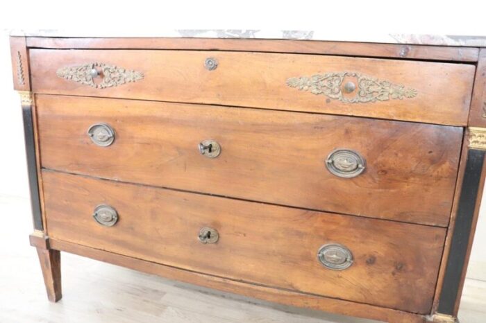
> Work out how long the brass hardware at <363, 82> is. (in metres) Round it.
It's about 0.3 m long.
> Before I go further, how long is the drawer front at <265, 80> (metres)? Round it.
I'd say 1.0 m.
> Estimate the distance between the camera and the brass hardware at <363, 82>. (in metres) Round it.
1.2 m.
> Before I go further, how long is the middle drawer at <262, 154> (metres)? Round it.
I'd put the middle drawer at <262, 154> at 1.0 m.
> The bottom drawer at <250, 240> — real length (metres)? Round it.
Approximately 1.0 m.
